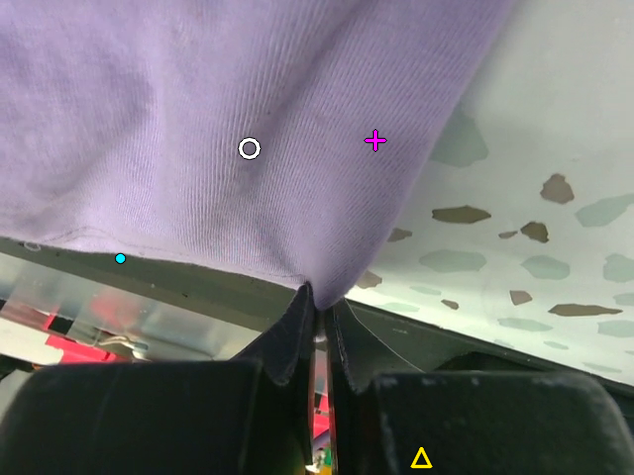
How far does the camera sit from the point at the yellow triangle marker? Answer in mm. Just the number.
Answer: 29
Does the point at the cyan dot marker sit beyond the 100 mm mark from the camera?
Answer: yes
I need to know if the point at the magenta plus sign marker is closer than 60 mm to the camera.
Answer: no
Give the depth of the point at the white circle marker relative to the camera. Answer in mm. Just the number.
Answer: 92
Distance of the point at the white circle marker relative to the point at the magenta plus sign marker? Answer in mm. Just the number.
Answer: 31
